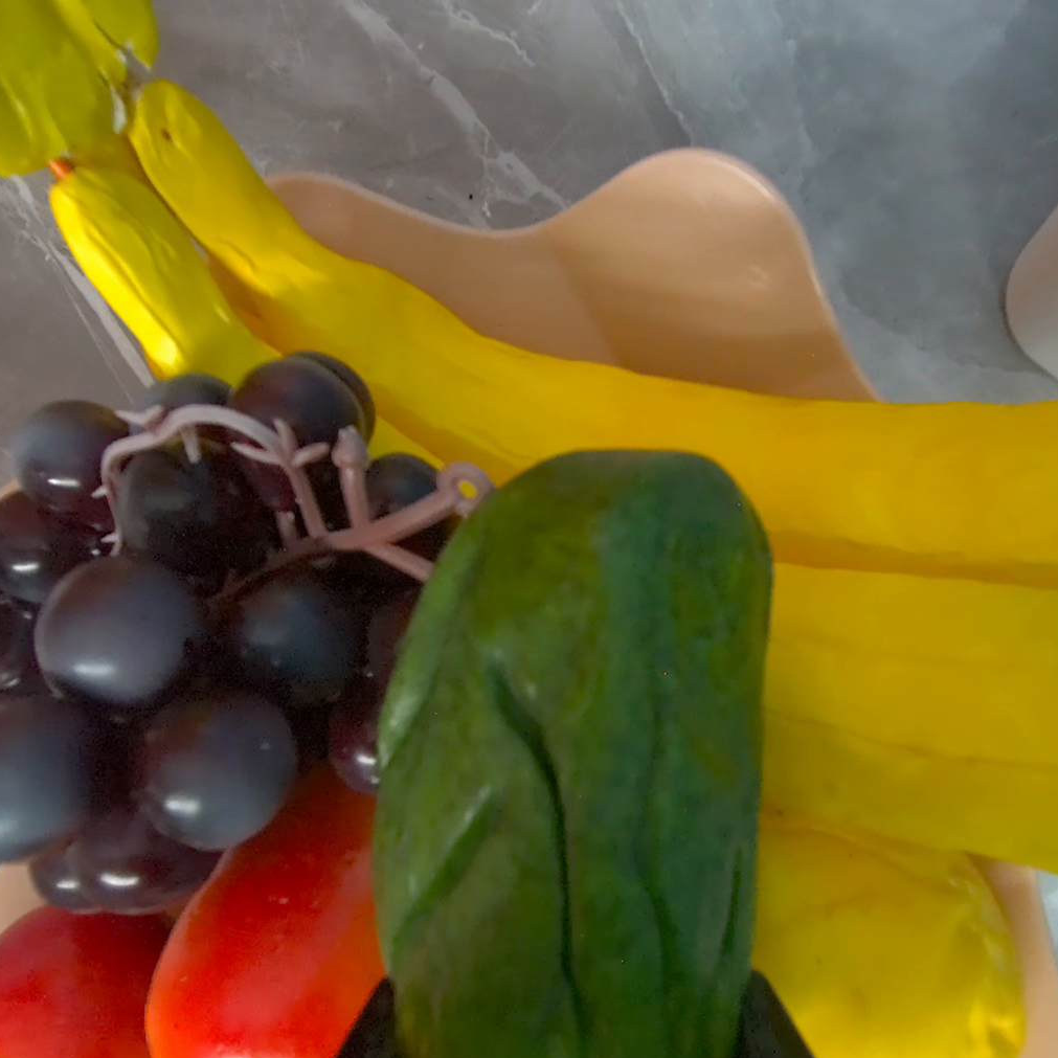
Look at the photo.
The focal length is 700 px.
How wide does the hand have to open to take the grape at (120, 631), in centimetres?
1.9 centimetres
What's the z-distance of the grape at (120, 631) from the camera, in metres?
0.084 metres
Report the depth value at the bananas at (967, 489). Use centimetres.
10.4 centimetres
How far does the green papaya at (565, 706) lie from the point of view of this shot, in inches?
2.8 inches
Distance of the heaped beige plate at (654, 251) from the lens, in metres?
0.146 metres
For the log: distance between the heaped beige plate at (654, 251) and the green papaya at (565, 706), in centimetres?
10.9 centimetres
